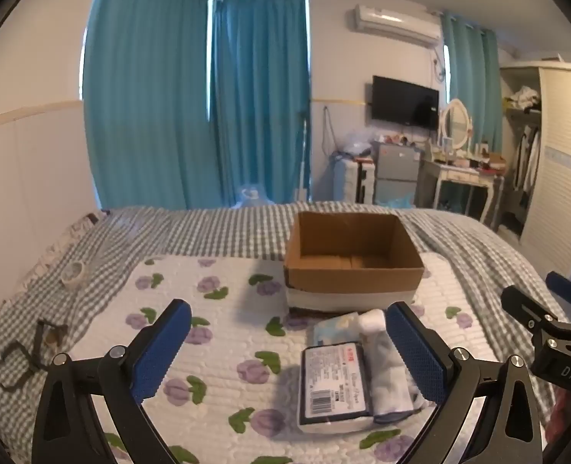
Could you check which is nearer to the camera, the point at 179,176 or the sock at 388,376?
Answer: the sock at 388,376
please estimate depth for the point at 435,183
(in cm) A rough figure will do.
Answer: 181 centimeters
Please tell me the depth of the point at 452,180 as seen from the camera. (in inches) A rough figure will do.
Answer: 67 inches
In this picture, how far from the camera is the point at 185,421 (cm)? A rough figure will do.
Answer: 22 centimeters
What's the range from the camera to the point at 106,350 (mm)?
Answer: 278 millimeters
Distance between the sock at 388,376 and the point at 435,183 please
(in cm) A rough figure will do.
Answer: 211 centimeters
